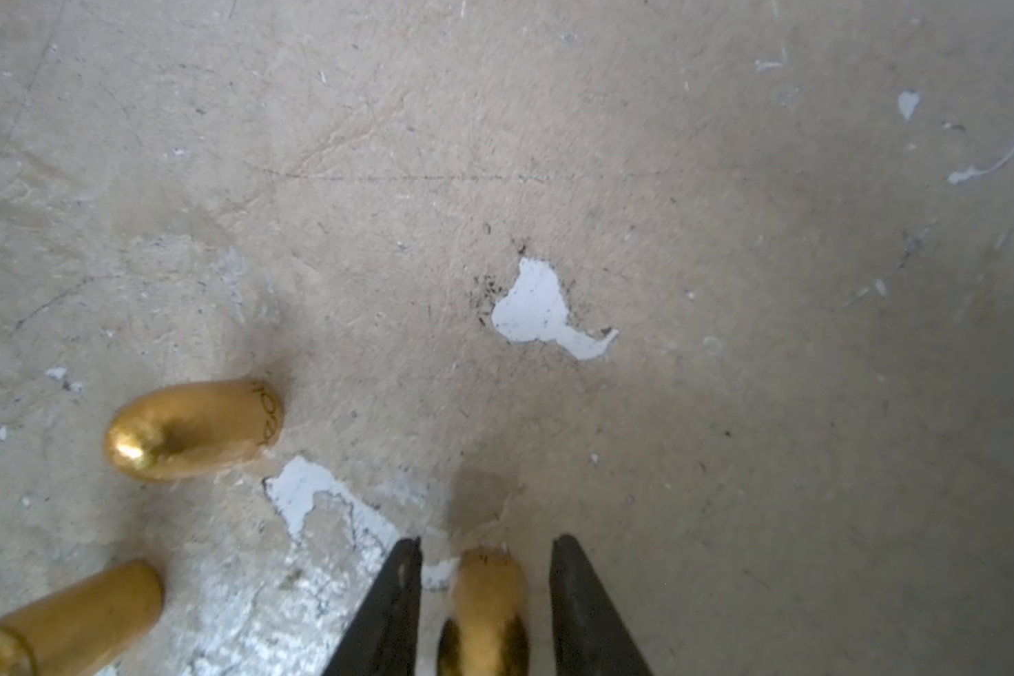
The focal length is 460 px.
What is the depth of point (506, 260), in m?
0.12
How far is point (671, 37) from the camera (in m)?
0.13
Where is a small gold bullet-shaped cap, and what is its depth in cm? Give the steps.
Pixel: (485, 631)
Edges: (441, 631), (527, 631)
Size in the image = 527 − 441 = 86 px
True size ≈ 1.6 cm
Distance from the camera = focal length × true size ÷ size in the image = 460 × 1.6 ÷ 86 = 8.6 cm
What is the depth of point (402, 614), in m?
0.08
